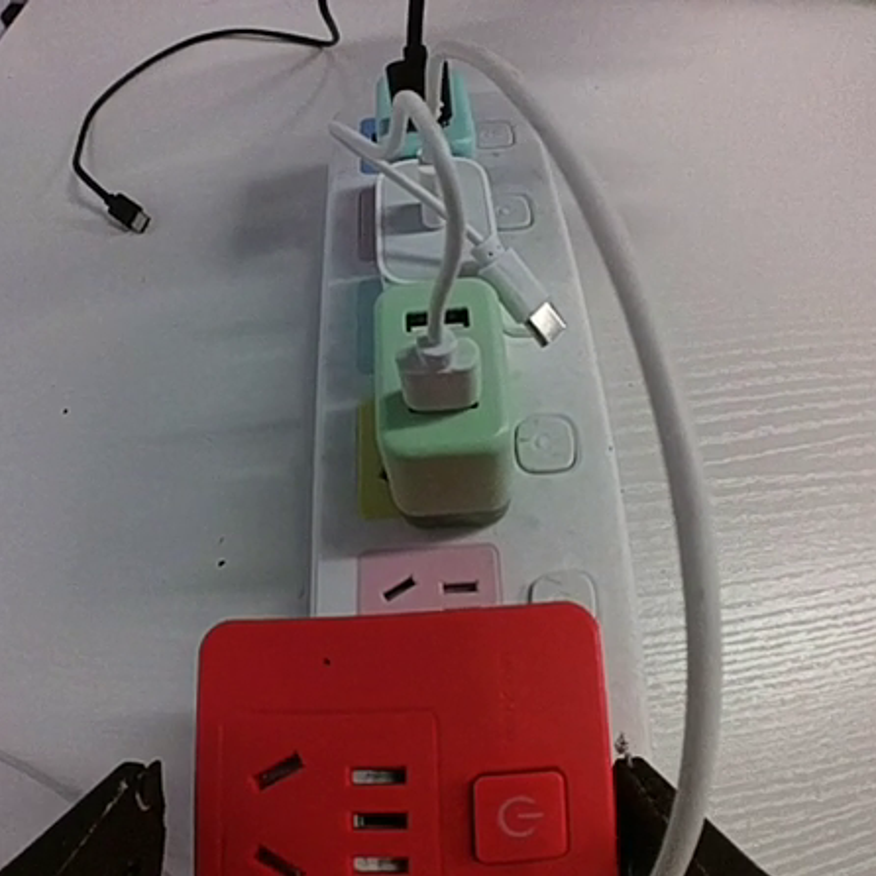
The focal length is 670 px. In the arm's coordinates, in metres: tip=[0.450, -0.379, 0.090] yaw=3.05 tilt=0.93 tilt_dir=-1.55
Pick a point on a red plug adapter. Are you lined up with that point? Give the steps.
Red plug adapter: pixel (403, 770)
Spot straight below the gripper: (379, 805)
Offset right in the picture ≈ 0.005 m
Offset up in the picture ≈ 0.004 m
Picture right, in the arm's axes = (cos(yaw), sin(yaw)) = (cos(3.05), sin(3.05)) = (-0.996, 0.091)
Picture up, in the arm's axes = (-sin(yaw), cos(yaw)) = (-0.091, -0.996)
Move = offset right * picture right + offset up * picture up = 0.005 * (-0.996, 0.091) + 0.004 * (-0.091, -0.996) = (-0.005, -0.004) m
New position = tip + move = (0.450, -0.379) + (-0.005, -0.004) = (0.445, -0.383) m
Distance to move = sqrt((-0.005)^2 + (-0.004)^2) = 0.006 m
Lined up (within 0.02 m)? 0.006 < 0.02, so yes
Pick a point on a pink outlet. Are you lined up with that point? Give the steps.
Pink outlet: pixel (450, 578)
Spot straight below the gripper: (379, 805)
Offset right in the picture ≈ 0.009 m
Offset up in the picture ≈ 0.051 m
Picture right, in the arm's axes = (cos(yaw), sin(yaw)) = (cos(3.05), sin(3.05)) = (-0.996, 0.091)
Picture up, in the arm's axes = (-sin(yaw), cos(yaw)) = (-0.091, -0.996)
Move = offset right * picture right + offset up * picture up = 0.009 * (-0.996, 0.091) + 0.051 * (-0.091, -0.996) = (-0.014, -0.050) m
New position = tip + move = (0.450, -0.379) + (-0.014, -0.050) = (0.436, -0.429) m
Distance to move = sqrt((-0.014)^2 + (-0.050)^2) = 0.052 m
Lined up (within 0.02 m)? 0.052 >= 0.02, so no
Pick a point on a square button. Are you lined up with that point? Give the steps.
Square button: pixel (521, 806)
Spot straight below the gripper: (379, 805)
Offset right in the picture ≈ 0.021 m
Offset up in the picture ≈ 0.000 m
Picture right, in the arm's axes = (cos(yaw), sin(yaw)) = (cos(3.05), sin(3.05)) = (-0.996, 0.091)
Picture up, in the arm's axes = (-sin(yaw), cos(yaw)) = (-0.091, -0.996)
Move = offset right * picture right + offset up * picture up = 0.021 * (-0.996, 0.091) + 0.000 * (-0.091, -0.996) = (-0.021, 0.002) m
New position = tip + move = (0.450, -0.379) + (-0.021, 0.002) = (0.429, -0.377) m
Distance to move = sqrt((-0.021)^2 + 0.002^2) = 0.021 m
Lined up (within 0.02 m)? 0.021 >= 0.02, so no
